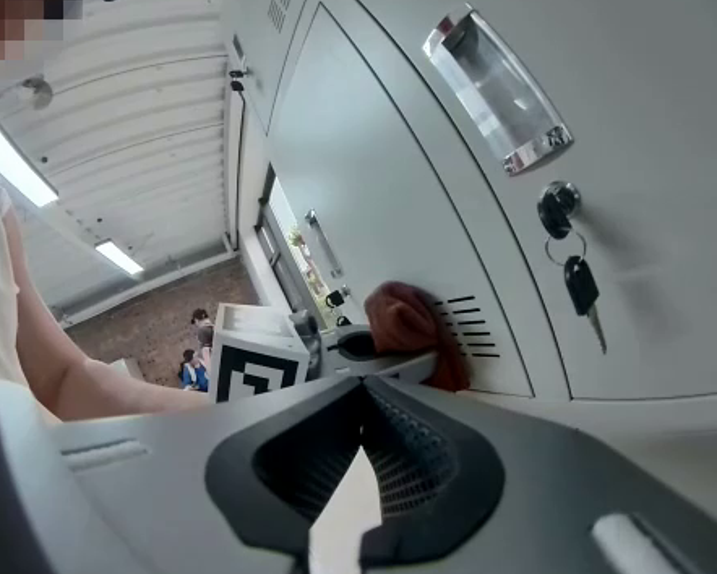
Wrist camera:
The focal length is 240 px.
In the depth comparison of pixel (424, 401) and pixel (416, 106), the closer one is pixel (424, 401).
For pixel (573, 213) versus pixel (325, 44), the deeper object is pixel (325, 44).
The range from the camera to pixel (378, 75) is 14.8 centimeters.
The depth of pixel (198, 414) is 6.7 centimeters.
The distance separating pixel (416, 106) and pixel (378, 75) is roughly 4.6 centimeters.
